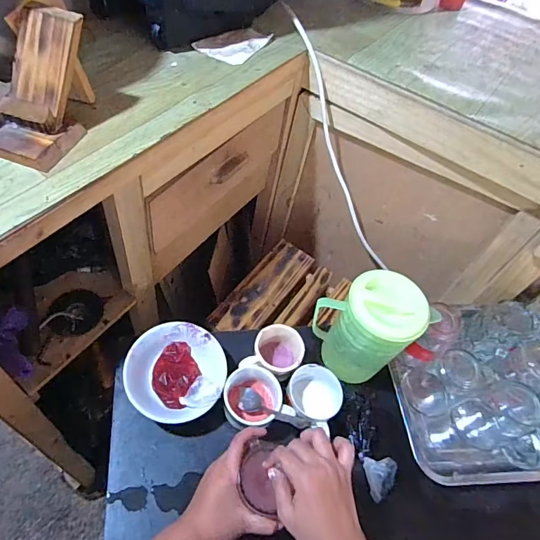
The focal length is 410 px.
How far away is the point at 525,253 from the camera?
0.819 m

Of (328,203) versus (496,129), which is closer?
(496,129)

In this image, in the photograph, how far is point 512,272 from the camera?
85.5cm

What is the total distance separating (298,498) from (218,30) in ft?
2.507

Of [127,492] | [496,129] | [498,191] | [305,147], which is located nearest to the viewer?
[127,492]

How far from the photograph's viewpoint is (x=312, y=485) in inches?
18.01

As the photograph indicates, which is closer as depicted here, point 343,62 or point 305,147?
point 343,62

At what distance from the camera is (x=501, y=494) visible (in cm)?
67.7

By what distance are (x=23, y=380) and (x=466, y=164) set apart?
0.864 m

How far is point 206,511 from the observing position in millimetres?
487

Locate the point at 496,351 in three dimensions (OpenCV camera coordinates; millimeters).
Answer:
(360, 128, 707)

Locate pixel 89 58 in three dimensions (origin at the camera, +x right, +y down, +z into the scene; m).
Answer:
(-0.313, -0.367, 0.662)

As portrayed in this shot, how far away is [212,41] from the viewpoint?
2.591 feet

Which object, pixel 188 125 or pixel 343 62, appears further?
pixel 343 62

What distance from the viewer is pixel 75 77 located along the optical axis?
54.0 centimetres

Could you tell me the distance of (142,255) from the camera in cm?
71.3

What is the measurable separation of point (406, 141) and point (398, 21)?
32.5cm

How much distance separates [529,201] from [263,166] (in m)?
0.528

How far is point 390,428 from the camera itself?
70.2cm

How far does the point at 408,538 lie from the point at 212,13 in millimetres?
894

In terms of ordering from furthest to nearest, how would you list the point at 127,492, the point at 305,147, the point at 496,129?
the point at 305,147 > the point at 496,129 > the point at 127,492

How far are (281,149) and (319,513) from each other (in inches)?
29.34

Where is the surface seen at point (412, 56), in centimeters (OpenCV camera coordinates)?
(27.9, -42.4, 81.3)
